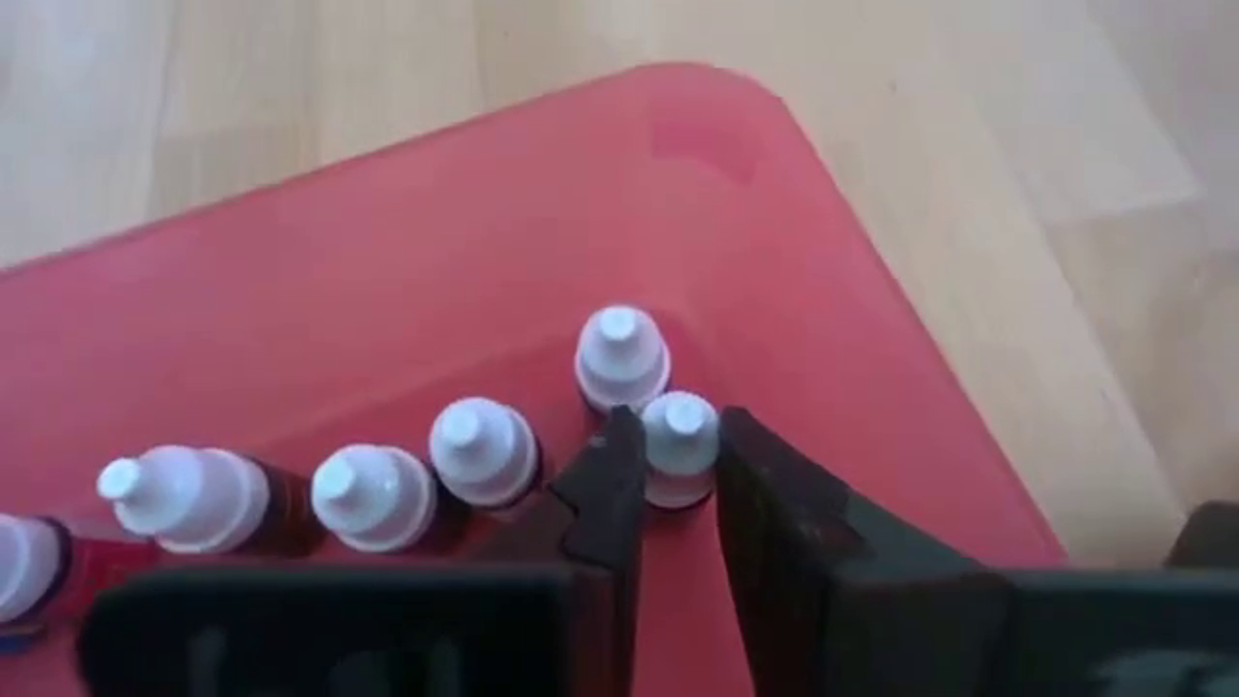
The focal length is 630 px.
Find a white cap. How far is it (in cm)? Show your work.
Pixel: (622, 347)
Edges: (623, 306), (623, 403)
Size in the image = 403 - 306 = 97 px
True size ≈ 1.7 cm
Distance from the camera = focal length · true size / size in the image = 630 · 1.7 / 97 = 11.0 cm
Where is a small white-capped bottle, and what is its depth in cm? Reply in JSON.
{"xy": [678, 417], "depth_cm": 9.6}
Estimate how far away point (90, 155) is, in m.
0.177
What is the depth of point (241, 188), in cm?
17.1
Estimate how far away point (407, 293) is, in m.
0.156
